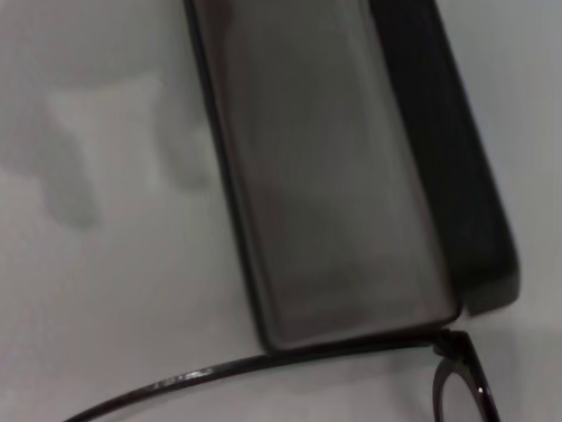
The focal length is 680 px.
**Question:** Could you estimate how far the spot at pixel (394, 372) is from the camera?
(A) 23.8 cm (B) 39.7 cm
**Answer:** A

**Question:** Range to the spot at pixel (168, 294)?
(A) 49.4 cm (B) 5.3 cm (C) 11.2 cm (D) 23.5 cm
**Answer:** D

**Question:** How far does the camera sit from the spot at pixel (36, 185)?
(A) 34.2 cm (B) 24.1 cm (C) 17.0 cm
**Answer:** B

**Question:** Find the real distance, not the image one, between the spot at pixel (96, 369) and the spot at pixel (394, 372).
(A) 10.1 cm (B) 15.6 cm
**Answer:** A

